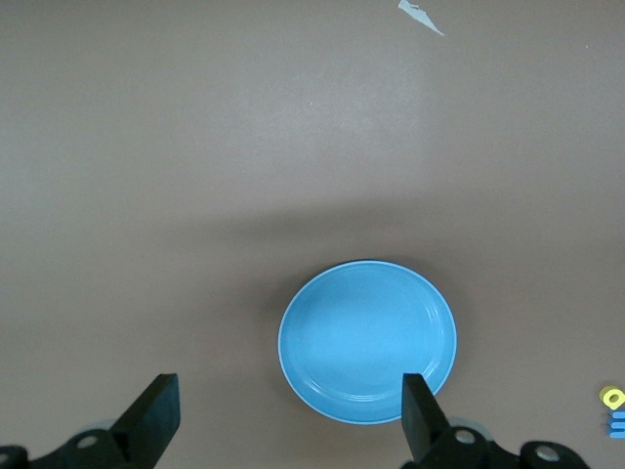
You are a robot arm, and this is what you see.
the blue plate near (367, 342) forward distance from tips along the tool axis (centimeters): 26.7
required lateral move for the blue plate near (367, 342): right
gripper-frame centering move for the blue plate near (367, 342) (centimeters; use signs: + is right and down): (7.0, 8.1)
